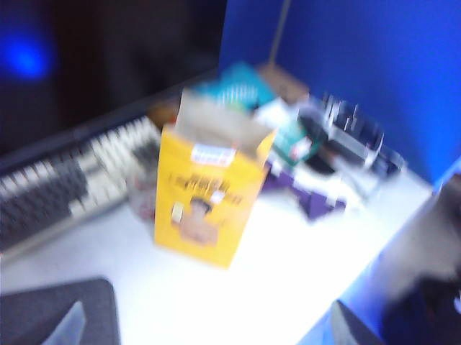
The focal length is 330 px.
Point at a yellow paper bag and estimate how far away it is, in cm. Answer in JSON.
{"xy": [215, 150], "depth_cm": 42.3}
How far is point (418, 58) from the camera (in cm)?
73.5
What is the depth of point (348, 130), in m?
0.815
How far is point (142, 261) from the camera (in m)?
0.609
